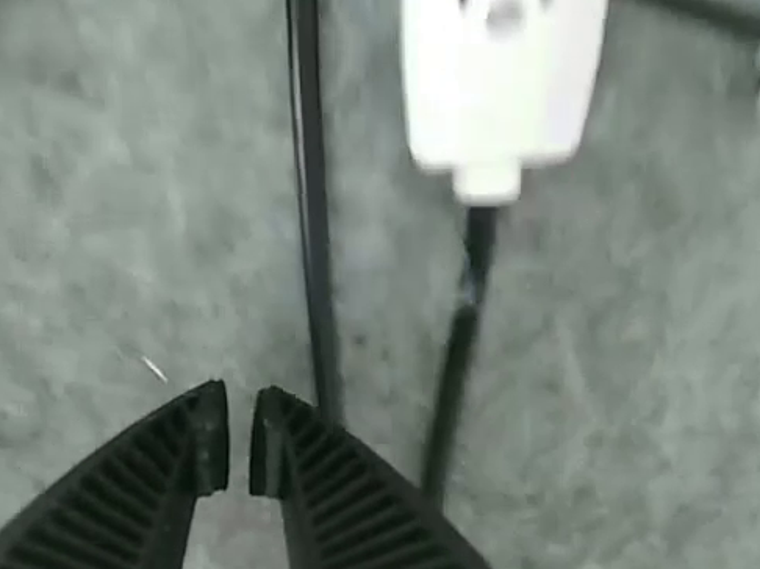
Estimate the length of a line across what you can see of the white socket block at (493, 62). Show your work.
True size ≈ 3.2 cm
Edge pixels: (402, 62), (598, 62)
Apparent size = 598 − 402 = 196 px
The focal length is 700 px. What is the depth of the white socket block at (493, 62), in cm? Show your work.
Distance from the camera = focal length × true size ÷ apparent size = 700 × 3.2 ÷ 196 = 11.4 cm
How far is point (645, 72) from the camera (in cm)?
13.9
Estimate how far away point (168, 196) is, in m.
0.131
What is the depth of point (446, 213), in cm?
14.0
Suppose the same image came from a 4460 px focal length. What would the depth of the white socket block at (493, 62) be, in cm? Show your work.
Distance from the camera = focal length × true size ÷ apparent size = 4460 × 3.2 ÷ 196 = 72.8 cm
